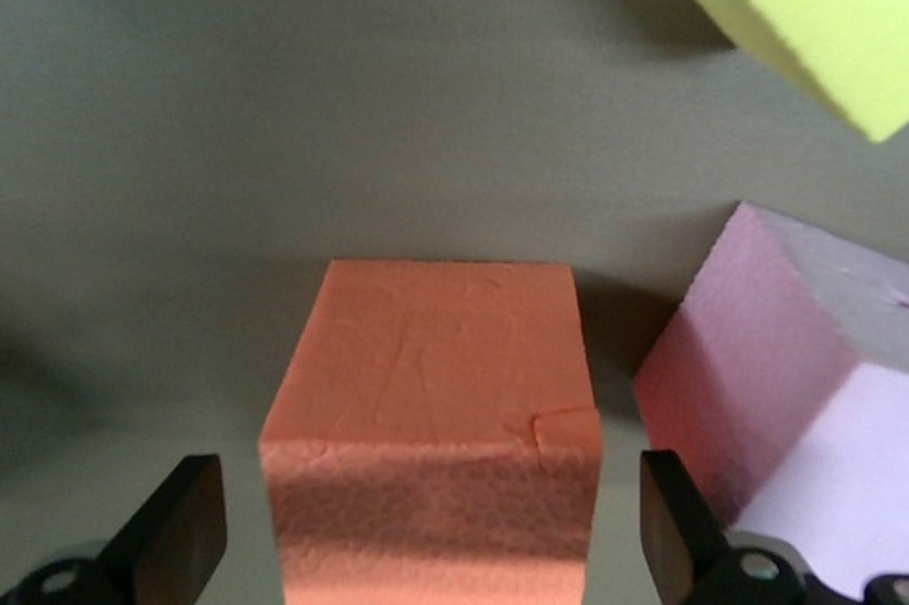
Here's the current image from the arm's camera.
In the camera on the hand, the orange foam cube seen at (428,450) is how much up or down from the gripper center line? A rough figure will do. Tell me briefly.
Just 1 in up.
